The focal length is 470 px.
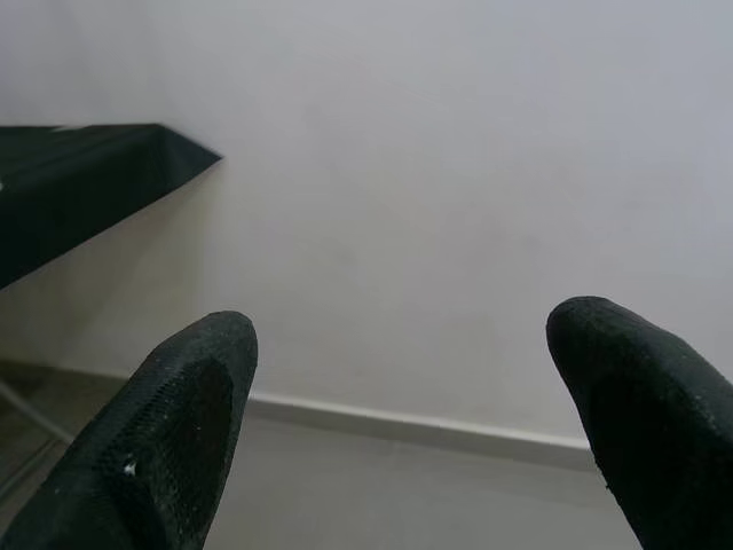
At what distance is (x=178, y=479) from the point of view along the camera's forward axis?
0.065 m

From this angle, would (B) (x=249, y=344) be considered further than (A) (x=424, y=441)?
No

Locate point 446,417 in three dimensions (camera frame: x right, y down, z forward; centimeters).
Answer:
(14.7, 27.3, 85.7)

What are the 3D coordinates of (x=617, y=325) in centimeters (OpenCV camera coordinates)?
(4.4, 1.0, 8.1)

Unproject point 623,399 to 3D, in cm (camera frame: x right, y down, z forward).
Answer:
(4.1, 2.1, 7.5)

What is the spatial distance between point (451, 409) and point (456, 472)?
4.28 inches

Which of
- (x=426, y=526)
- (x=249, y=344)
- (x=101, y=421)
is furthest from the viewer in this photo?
(x=426, y=526)

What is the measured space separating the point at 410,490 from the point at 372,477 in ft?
0.231

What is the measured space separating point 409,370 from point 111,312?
2.014ft

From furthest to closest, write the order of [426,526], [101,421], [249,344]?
[426,526] → [249,344] → [101,421]

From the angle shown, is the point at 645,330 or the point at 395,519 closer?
the point at 645,330

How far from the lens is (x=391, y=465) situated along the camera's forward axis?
0.841m

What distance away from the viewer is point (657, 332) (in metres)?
0.077

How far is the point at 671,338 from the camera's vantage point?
2.96 inches

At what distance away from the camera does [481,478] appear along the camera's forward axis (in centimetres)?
81.4

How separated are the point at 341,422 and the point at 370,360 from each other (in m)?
0.165

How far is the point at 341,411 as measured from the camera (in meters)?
0.911

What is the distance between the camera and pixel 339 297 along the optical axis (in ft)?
2.546

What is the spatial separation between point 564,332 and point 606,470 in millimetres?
26

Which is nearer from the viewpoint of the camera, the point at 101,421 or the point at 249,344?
the point at 101,421

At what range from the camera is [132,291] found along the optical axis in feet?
2.920

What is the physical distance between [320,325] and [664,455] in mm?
768

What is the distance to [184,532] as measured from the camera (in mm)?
66
